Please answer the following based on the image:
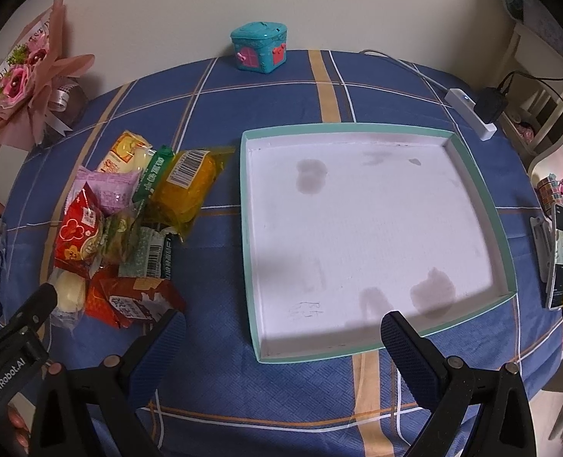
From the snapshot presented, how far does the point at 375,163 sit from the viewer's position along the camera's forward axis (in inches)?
10.14

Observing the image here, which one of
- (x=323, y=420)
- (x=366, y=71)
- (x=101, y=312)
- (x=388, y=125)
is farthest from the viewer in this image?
(x=366, y=71)

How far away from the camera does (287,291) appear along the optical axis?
0.203 m

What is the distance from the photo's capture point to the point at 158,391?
16.3cm

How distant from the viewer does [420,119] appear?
296 mm

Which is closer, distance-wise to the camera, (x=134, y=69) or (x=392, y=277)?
(x=392, y=277)

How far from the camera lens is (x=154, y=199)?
0.668 ft

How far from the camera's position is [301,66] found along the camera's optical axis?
35.8 cm

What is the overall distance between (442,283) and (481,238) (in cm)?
9.5

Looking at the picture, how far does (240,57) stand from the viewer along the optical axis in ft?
1.091

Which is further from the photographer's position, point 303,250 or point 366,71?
point 366,71

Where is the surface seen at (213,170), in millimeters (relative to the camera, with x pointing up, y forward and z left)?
(59, 228, 69)

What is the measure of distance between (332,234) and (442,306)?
0.456 ft

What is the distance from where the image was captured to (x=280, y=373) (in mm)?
173

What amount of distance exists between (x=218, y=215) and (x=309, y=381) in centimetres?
18.2

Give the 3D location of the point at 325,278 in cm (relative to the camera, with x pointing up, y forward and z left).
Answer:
(-4.5, 20.6, -3.9)

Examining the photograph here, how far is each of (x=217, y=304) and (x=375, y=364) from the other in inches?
6.10
